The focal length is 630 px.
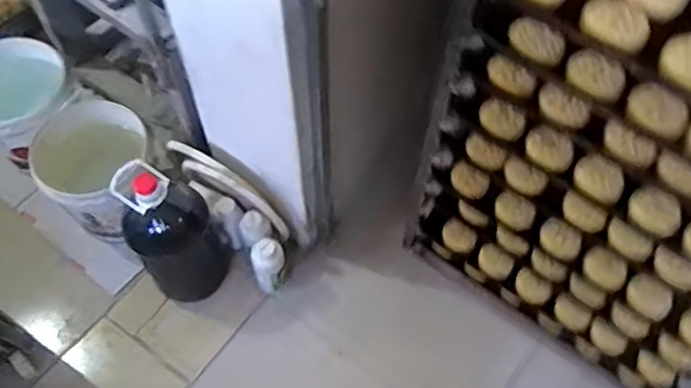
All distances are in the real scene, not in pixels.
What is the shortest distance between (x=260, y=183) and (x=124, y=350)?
0.519 metres

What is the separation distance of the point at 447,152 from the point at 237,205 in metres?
0.580

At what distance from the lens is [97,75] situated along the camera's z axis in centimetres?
162.7

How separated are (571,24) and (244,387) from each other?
1.105 meters

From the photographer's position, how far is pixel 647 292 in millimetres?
1067

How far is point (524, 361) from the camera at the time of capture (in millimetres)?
1453

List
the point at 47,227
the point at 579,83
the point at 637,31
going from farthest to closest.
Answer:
the point at 47,227
the point at 579,83
the point at 637,31

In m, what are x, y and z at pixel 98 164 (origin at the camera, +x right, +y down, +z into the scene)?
(-0.560, -0.063, 1.462)

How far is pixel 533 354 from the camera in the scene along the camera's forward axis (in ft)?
4.780

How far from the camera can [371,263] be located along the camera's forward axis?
1576 millimetres

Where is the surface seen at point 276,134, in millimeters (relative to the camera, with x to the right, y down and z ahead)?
(-148, -126, 1384)

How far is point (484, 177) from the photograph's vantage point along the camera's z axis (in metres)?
1.145

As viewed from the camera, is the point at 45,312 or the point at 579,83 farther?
the point at 45,312

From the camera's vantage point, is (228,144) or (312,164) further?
(228,144)

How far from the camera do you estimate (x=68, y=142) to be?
143.0 cm

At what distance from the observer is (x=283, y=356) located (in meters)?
1.513

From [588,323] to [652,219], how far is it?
1.161 ft

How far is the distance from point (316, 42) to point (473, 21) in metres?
0.248

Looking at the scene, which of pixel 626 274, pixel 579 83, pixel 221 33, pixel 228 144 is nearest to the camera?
pixel 579 83

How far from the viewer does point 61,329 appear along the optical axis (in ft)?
4.942

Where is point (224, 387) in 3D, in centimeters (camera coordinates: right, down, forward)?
(-28.1, 45.8, 146.8)

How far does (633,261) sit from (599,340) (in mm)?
267

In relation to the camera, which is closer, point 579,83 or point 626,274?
point 579,83
